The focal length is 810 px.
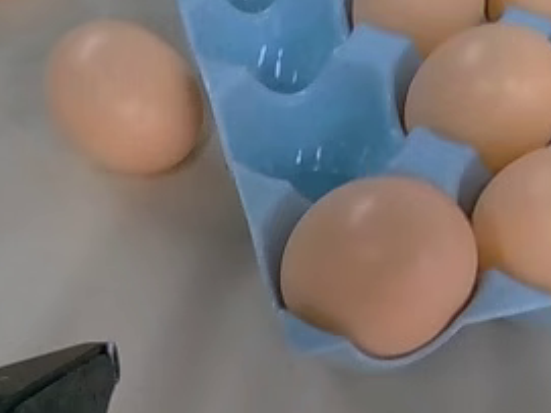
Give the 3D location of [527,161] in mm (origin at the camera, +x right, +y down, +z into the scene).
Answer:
(62, -11, 195)

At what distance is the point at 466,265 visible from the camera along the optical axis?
167 mm

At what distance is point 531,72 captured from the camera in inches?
8.20

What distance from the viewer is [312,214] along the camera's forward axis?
0.611 ft

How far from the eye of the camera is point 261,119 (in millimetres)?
230

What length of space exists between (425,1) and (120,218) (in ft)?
0.366

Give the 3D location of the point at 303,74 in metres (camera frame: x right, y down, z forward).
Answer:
(0.010, -0.042, 0.263)

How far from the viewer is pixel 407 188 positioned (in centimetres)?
18.1

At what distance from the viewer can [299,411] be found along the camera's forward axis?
0.182m

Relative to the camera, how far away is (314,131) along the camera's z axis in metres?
0.234

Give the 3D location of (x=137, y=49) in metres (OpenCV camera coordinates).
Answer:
(-0.039, -0.044, 0.241)

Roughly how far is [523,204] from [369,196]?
0.120 feet

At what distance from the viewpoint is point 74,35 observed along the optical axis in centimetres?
24.9

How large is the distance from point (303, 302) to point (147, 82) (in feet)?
0.299

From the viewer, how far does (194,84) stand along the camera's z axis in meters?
0.244

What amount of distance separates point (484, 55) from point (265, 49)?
80 millimetres
